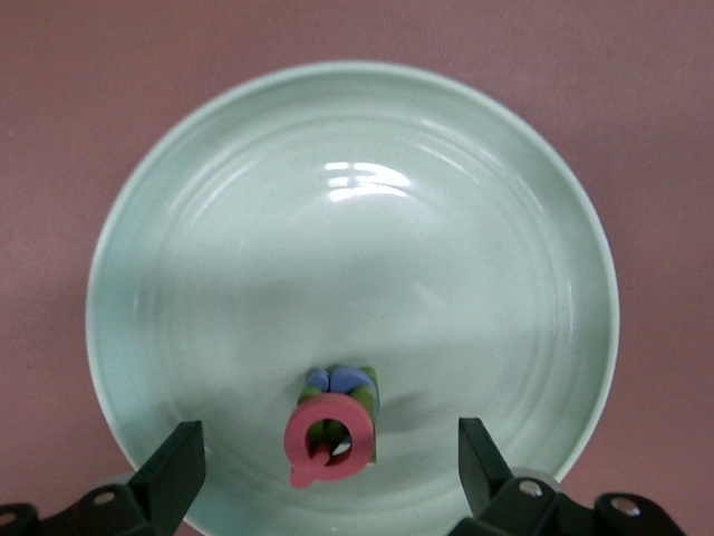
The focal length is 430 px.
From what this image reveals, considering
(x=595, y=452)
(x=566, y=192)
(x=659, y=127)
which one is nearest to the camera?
(x=566, y=192)

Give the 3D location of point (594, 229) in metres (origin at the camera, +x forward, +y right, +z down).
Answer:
(0.149, 0.082, -0.014)

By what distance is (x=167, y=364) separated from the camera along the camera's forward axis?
0.585ft

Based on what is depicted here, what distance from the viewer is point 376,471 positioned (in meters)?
0.191

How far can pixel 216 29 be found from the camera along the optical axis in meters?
0.165

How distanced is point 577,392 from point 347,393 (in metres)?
0.089

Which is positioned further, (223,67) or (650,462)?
(650,462)

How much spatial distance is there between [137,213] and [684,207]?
216 millimetres

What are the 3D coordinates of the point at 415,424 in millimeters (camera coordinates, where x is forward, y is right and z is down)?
(187, 24, 67)

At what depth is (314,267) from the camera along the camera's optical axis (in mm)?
176

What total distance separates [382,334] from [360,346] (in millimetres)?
10

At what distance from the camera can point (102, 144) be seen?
171 mm

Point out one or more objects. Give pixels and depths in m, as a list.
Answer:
- mint green plate (357, 257): 0.176 m

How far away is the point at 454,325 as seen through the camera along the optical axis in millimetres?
180

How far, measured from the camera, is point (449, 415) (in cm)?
18.6

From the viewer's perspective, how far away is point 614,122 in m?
0.171

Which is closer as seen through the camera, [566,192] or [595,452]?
[566,192]
